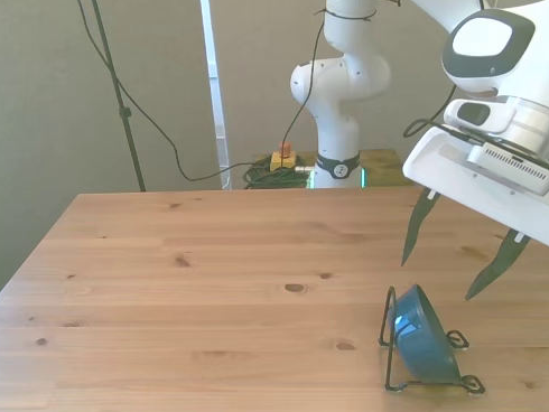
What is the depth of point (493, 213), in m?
0.497
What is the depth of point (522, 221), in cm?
48.8
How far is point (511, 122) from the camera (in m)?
0.465
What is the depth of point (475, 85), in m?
0.526
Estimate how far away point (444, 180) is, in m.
0.510
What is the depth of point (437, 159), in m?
0.510
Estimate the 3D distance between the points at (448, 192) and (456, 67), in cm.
15.1
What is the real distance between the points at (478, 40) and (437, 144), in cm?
12.6
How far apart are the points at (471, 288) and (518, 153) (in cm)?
16.4
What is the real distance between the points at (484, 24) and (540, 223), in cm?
23.5
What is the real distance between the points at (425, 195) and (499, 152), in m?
0.091
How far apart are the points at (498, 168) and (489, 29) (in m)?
0.157
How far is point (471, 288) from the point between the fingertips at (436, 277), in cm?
4.1
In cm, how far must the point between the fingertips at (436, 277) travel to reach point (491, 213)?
9.9
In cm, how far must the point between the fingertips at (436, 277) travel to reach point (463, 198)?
10.2
